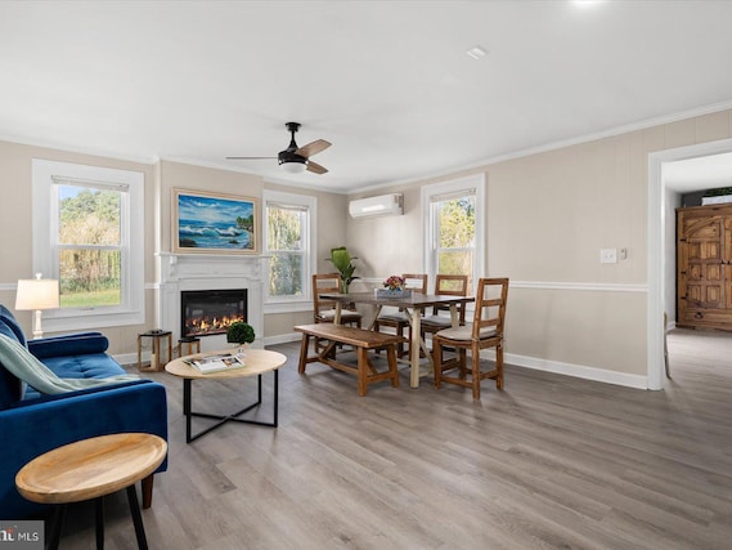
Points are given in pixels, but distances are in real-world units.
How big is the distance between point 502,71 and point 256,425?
2.98 meters

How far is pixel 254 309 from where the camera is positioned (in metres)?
5.63

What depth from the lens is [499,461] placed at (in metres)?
2.41

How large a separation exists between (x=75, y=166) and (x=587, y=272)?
18.1ft

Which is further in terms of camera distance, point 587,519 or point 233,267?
point 233,267

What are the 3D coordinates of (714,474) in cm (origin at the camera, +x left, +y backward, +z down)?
(-188, -226, 108)

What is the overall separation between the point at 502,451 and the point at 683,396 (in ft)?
7.33

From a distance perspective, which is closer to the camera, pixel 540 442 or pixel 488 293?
pixel 540 442

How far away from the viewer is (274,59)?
8.84 feet

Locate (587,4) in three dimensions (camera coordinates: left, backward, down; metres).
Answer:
(-1.12, -2.13, -1.37)

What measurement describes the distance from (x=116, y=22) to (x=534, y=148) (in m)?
3.95

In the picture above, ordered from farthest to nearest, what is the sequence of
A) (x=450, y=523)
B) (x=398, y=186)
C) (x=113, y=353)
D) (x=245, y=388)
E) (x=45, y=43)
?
(x=398, y=186), (x=113, y=353), (x=245, y=388), (x=45, y=43), (x=450, y=523)

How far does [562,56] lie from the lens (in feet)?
8.63

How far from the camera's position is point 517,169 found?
478 cm

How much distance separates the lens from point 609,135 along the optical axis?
405cm

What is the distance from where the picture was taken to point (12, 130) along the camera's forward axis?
4.01 m

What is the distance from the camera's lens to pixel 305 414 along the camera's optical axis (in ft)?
10.5

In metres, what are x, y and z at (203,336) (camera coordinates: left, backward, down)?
(1.98, -5.11, 0.75)

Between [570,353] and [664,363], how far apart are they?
0.83 meters

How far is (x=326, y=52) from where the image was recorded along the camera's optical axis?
2.60 metres

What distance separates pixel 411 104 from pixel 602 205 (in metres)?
2.20

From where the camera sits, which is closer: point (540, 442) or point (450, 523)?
point (450, 523)

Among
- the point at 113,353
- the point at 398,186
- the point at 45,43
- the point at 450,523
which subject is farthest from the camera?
the point at 398,186
